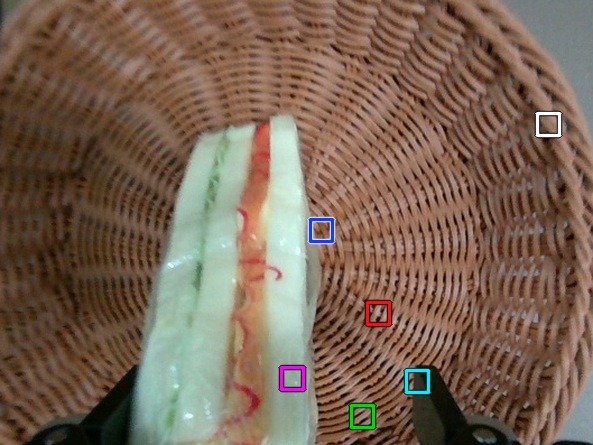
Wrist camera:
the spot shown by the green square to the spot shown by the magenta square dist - 11.6 cm
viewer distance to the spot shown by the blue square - 21.7 cm
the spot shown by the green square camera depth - 22.7 cm
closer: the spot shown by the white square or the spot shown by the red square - the spot shown by the white square
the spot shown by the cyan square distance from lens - 13.5 cm
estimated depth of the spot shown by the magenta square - 13.2 cm
